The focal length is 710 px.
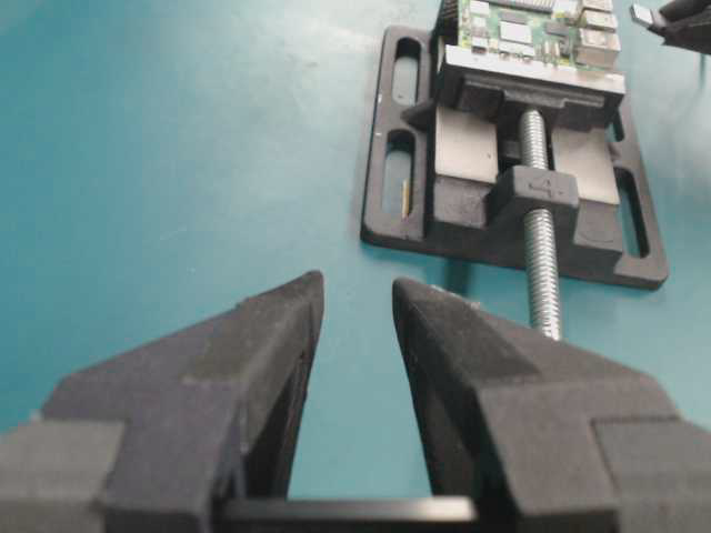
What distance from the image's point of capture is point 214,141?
1.315ft

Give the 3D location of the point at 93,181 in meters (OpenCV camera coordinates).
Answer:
(-0.130, -0.042, 0.369)

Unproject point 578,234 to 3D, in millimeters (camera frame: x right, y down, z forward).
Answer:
(118, -14, 356)

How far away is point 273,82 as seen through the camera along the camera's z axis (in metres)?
0.442

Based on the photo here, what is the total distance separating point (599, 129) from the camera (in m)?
0.410

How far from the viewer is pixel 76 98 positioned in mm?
407

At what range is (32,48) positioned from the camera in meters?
0.429

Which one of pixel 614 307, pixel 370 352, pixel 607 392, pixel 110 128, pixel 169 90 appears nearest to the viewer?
pixel 607 392

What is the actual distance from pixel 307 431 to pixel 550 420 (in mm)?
235

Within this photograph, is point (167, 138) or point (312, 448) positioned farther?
point (167, 138)

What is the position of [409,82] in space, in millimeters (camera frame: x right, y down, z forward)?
(44, -119, 466)

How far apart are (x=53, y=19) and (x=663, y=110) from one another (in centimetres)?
40.9

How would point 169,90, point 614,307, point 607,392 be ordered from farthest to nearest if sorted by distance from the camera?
point 169,90
point 614,307
point 607,392

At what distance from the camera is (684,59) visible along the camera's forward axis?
20.77 inches

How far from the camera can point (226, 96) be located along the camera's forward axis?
1.402ft

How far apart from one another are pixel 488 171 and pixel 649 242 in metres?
0.100

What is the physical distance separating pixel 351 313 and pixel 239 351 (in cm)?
24.8

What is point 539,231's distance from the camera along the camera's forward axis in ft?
1.086

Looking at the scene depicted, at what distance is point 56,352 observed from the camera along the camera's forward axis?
1.002ft

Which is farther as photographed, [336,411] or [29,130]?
[29,130]

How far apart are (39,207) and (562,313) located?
269mm

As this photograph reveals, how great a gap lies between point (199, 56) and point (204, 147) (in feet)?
0.276
